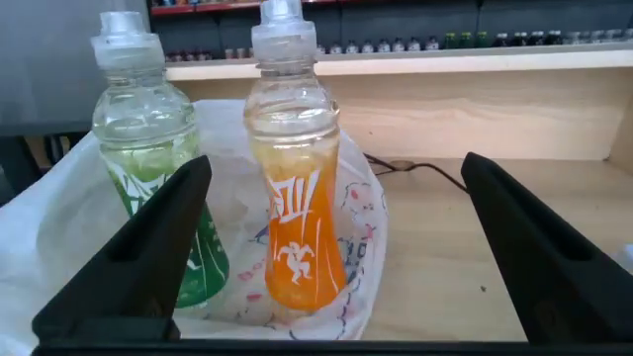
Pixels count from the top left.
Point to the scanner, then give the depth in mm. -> not in view
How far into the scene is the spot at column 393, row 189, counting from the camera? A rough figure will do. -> approx. 477 millimeters
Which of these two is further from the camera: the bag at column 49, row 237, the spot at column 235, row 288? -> the spot at column 235, row 288
